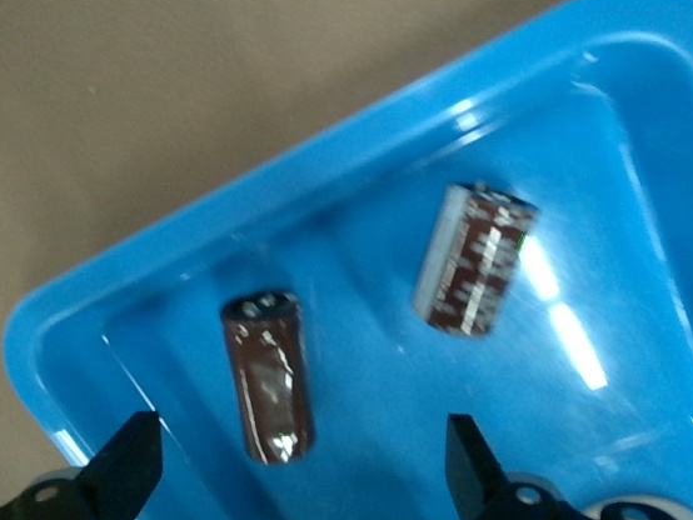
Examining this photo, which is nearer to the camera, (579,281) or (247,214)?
(247,214)

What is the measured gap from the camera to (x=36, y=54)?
0.171 meters

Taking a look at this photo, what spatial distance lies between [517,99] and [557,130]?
2.3 centimetres

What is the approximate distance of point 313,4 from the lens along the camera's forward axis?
0.523ft

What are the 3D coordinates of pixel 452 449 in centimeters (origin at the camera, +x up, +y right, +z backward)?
(-5.6, 3.1, -14.4)

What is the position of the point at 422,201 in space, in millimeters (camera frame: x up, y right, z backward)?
(21, 27, -175)

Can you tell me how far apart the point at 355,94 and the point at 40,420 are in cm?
17.3

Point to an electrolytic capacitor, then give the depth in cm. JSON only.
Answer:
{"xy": [268, 376], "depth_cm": 17.4}

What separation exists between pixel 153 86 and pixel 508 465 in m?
0.209

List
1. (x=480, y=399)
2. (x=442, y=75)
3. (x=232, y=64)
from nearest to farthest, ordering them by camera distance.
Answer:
(x=442, y=75) < (x=232, y=64) < (x=480, y=399)

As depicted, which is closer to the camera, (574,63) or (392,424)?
(574,63)

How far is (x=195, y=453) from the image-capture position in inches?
8.46

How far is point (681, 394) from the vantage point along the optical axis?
0.193 meters

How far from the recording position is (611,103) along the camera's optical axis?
0.520ft

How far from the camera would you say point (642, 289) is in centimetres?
18.0

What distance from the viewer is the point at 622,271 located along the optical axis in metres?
0.178

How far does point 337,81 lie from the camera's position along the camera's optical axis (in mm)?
167

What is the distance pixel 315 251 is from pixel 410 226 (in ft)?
0.121
